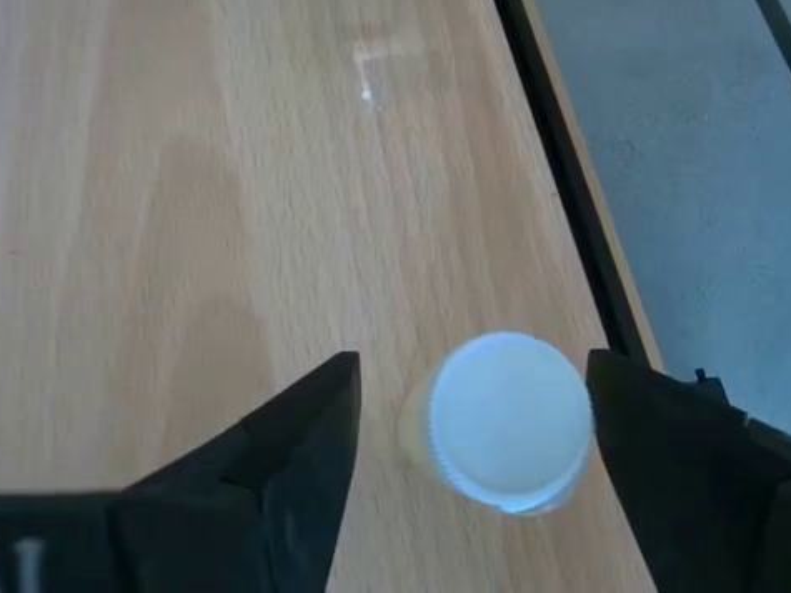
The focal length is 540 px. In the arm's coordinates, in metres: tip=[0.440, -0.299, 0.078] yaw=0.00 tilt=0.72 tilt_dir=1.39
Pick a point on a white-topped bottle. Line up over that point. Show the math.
White-topped bottle: at (507, 420)
Going straight down, the gripper lands at: (479, 378)
Error right in the image ≈ -0.003 m
Error up in the image ≈ -0.011 m
Image right, in the arm's axes = (cos(yaw), sin(yaw)) = (cos(0.00), sin(0.00)) = (1.000, 0.000)
Image up, in the arm's axes = (-sin(yaw), cos(yaw)) = (0.000, 1.000)
Move = error right × image right + error up × image up = -0.003 × (1.000, 0.000) + (-0.011) × (0.000, 1.000) = (-0.003, -0.011) m
Target = tip + move = (0.440, -0.299) + (-0.003, -0.011) = (0.437, -0.310) m
Distance to move = √((-0.003)² + (-0.011)²) = 0.011 m
Lined up to begin with (within 0.02 m)? 0.011 < 0.02, so yes
